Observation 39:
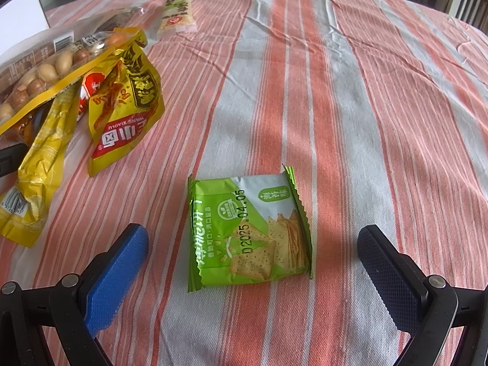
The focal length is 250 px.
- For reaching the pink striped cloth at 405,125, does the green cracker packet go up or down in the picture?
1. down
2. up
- 2.
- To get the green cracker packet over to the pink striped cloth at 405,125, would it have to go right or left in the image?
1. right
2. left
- 1.
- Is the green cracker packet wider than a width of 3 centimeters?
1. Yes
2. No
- 1.
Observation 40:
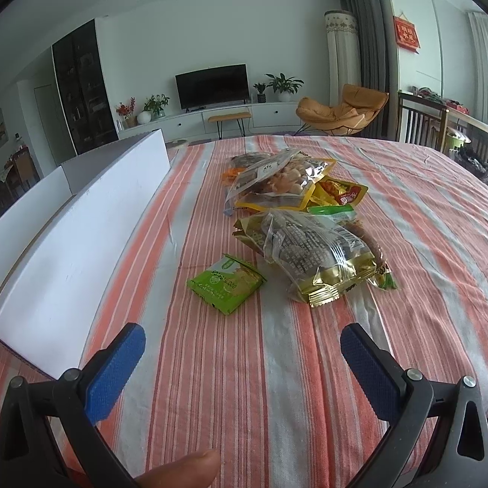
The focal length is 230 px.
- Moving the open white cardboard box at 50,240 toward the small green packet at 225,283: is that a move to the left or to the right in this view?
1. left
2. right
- 2.
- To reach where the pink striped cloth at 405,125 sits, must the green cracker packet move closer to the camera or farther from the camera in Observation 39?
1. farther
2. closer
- 1.
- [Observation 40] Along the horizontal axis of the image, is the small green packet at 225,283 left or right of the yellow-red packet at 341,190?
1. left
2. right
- 1.
